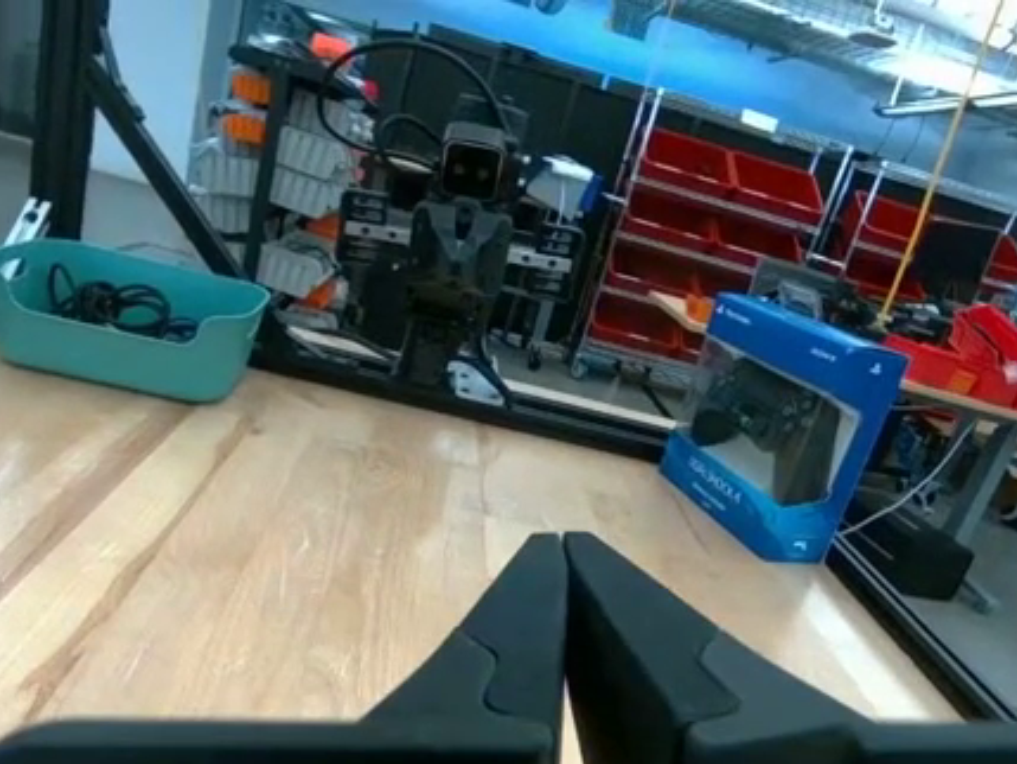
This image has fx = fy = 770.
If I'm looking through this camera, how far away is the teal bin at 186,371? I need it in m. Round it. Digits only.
0.58
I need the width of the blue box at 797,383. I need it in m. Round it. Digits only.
0.16
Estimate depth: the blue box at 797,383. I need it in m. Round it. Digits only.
0.59
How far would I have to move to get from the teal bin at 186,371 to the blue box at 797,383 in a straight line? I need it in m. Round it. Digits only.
0.47
